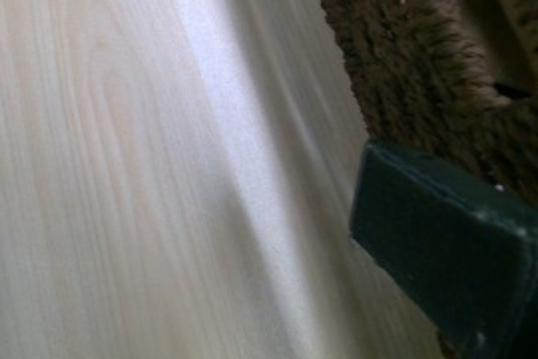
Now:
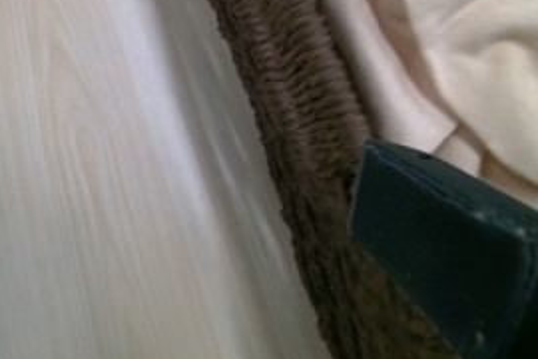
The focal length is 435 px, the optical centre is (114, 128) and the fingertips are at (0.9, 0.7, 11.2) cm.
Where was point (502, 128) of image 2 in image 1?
out of view
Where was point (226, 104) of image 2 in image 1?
[302, 42]
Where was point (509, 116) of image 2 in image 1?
out of view
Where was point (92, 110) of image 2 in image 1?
[125, 49]
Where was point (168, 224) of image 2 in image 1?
[226, 197]
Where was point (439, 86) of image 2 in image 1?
out of view
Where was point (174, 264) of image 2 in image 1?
[234, 249]
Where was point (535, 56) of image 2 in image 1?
out of view
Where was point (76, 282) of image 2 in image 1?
[102, 272]
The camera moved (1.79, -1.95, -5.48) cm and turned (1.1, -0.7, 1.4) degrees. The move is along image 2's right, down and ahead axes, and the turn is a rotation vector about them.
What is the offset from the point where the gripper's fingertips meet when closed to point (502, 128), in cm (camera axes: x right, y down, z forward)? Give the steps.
Match in image 1: out of view, so can't triangulate
Depth by eye ≈ 16.6 cm
Right of the camera ≈ 15.0 cm
Down from the camera ≈ 0.0 cm
From the fingertips = (right, down, depth) - fingertips = (15.0, 0.0, 16.6) - (0.9, 0.7, 11.2) = (14.1, -0.7, 5.4) cm
If I closed now, would that point be between the fingertips? no
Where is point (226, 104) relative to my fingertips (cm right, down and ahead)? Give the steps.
Match in image 1: (302, 42)
Lens distortion: small
Without the rotation = (302, 42) rotated by (-1.1, 0.7, -1.4) degrees = (306, 46)
Shift in x = 306 - 226 = 80 px
Pixels from centre = 306 - 114 = 192 px
Depth = (focal length · move right - pixels from centre · move ahead) / shift = (435 · 1.79 - 192 · (-5.48)) / 80 = (778.65 - (-1052.16)) / 80 = 1830.81 / 80 = 22.9 cm
Right of the camera = (x - centre x) · depth / focal length = (226 - 114) · 22.9 / 435 = 5.9 cm
Down from the camera = (y - centre y) · depth / focal length = (104 - 128) · 22.9 / 435 = -1.3 cm
From the fingertips = (right, down, depth) - fingertips = (5.9, -1.3, 22.9) - (0.9, 0.7, 11.2) = (5.0, -2.0, 11.7) cm
If I closed now, would that point be between the fingertips? no
